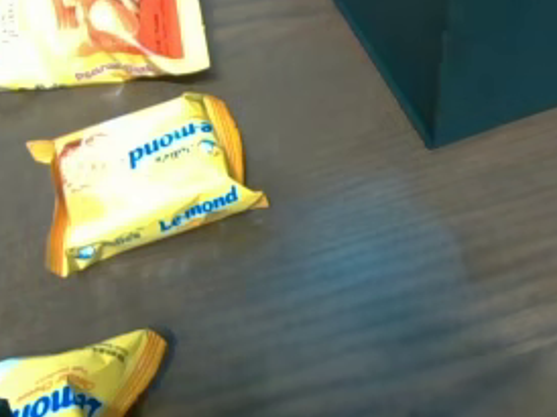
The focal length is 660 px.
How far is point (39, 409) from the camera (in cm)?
18.6
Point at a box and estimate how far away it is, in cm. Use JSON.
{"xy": [503, 29], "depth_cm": 22.0}
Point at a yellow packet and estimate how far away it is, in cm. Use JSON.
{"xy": [145, 169], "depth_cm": 23.9}
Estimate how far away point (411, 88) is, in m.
0.26
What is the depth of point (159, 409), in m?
0.21
